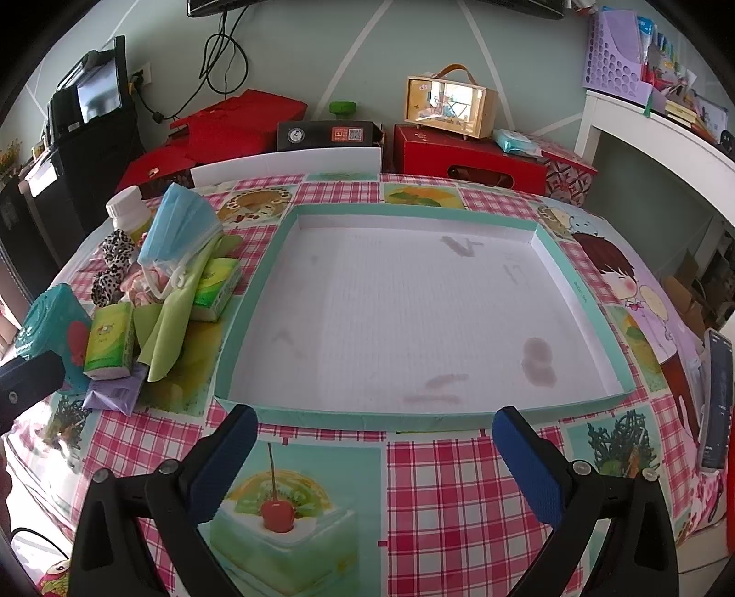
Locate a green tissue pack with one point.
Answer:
(108, 342)

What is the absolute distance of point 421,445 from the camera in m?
0.156

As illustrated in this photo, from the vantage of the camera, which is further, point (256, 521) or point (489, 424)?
point (489, 424)

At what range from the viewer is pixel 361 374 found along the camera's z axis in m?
0.187

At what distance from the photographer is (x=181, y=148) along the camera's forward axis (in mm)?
476

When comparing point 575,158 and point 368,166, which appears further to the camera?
point 575,158

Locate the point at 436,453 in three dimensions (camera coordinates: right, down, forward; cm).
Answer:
(3.8, 7.7, 15.2)

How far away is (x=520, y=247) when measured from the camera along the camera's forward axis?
294mm

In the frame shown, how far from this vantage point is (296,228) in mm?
293

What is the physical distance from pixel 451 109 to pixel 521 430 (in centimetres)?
67.8

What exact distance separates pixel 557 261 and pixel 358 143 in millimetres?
401

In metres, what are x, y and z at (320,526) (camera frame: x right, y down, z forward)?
(-0.028, 0.110, 0.123)

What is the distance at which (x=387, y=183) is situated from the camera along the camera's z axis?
15.48 inches

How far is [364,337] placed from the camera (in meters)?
0.206

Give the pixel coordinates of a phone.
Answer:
(717, 400)

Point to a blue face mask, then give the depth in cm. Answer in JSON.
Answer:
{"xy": [177, 228], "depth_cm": 20.9}

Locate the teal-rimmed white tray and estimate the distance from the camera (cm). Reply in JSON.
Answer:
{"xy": [349, 419], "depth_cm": 14.5}

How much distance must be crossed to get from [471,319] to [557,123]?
845 millimetres

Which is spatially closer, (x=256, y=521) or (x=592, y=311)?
(x=256, y=521)

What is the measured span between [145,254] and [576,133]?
1.070 metres

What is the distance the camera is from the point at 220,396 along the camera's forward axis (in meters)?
0.145
